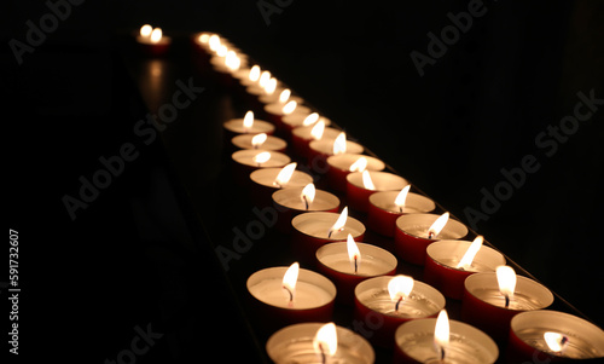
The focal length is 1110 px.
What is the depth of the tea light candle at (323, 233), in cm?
69.8
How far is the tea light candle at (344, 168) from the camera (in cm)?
80.1
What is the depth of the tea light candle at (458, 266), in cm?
67.6
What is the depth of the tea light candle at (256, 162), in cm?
80.0
